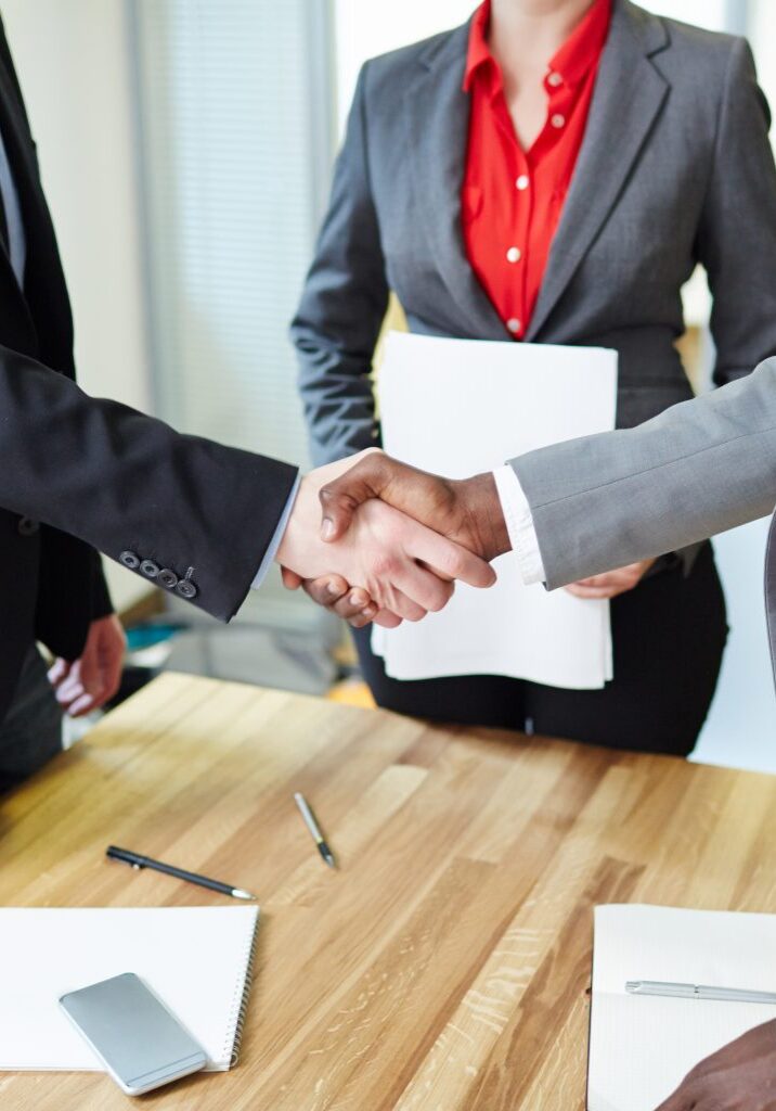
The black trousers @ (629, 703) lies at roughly 6 feet from the camera.
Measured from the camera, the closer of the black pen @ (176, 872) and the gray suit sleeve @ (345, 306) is the black pen.
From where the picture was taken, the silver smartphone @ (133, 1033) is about 4 feet away.
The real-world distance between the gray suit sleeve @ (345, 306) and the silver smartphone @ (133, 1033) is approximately 3 feet.
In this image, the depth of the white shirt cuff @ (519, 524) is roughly 5 feet.
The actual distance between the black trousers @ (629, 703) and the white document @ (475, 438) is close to 1 foot.
